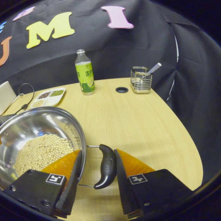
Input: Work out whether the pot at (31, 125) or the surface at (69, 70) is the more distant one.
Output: surface at (69, 70)
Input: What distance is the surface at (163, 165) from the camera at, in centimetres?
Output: 15.7
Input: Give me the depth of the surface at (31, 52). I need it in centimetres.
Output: 39.1
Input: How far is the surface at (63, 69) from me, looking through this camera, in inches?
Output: 21.5
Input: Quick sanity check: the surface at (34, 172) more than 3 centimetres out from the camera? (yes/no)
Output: yes
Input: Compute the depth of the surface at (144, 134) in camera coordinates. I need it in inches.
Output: 9.1
